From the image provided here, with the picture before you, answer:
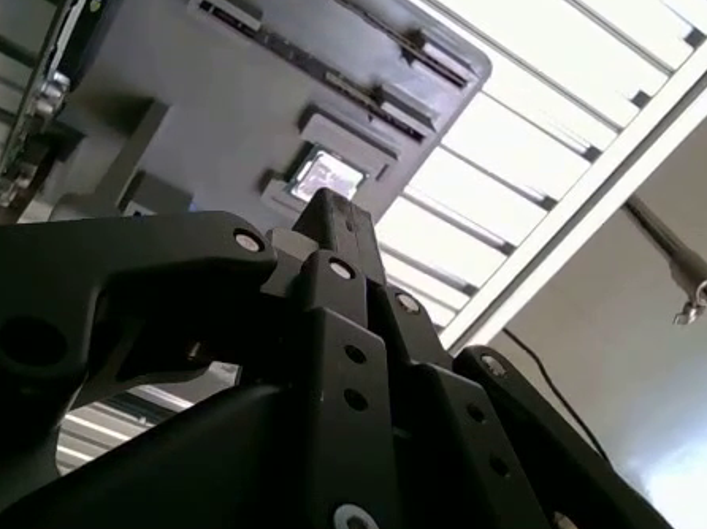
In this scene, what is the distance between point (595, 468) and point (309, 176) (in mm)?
279

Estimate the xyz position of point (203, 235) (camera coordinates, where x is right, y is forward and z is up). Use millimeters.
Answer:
(-25, 104, 5)

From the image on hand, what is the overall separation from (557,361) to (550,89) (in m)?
1.317

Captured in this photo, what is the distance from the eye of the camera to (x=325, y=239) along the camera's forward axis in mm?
138

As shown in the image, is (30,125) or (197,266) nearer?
(197,266)

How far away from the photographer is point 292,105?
34.8 cm

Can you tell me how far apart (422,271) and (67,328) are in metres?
0.365

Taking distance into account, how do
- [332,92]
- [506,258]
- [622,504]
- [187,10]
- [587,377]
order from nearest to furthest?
[622,504] → [187,10] → [332,92] → [506,258] → [587,377]

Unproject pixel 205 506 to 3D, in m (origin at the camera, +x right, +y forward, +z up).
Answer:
(-0.016, 0.065, -0.025)

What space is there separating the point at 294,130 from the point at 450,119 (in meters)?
0.090

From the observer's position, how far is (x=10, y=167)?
0.926 ft

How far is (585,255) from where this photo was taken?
1.400 metres

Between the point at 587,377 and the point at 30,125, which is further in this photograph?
the point at 587,377

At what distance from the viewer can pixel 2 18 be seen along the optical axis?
0.317 m

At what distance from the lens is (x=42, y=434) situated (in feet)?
0.221

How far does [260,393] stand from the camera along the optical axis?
0.086 meters

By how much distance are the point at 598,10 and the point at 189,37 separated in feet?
0.718

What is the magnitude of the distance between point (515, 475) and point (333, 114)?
292 millimetres

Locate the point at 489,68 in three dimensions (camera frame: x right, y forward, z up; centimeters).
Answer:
(7.4, 34.6, 10.7)

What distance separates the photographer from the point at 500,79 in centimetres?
35.6

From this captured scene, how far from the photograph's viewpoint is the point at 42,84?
0.265 meters

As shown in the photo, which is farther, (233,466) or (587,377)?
(587,377)

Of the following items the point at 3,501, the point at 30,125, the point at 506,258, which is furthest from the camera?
the point at 506,258
